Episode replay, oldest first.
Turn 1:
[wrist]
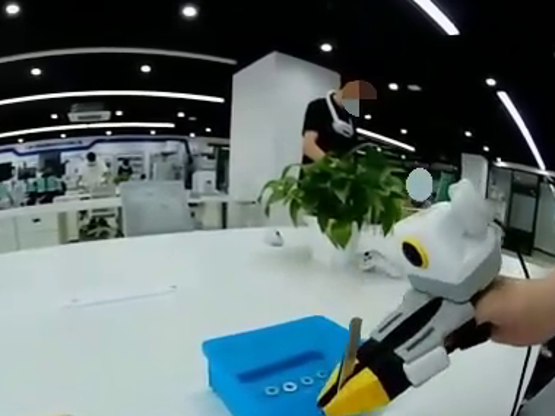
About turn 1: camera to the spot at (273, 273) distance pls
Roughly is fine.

2 ft

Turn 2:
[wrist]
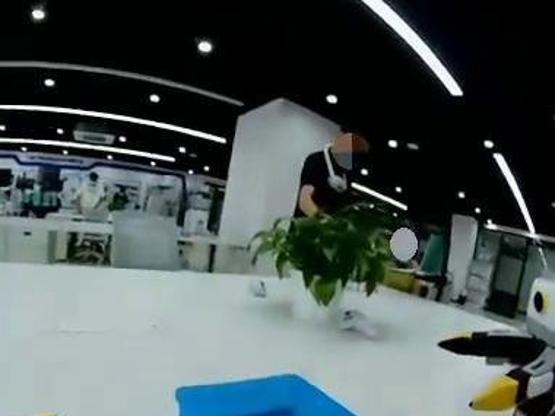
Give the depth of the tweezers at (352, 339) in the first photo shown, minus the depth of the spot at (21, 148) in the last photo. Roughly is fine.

-12 ft

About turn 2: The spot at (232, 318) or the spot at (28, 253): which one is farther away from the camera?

The spot at (28, 253)

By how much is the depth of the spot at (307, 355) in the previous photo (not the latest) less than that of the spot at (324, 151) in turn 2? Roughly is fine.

5 ft

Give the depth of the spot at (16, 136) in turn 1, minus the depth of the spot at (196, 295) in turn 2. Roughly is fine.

10 ft

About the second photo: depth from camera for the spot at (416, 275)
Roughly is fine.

6 ft

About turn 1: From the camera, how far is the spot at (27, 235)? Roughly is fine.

6 ft

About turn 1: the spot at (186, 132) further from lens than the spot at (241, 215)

Yep

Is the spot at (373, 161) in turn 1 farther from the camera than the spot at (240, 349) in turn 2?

Yep

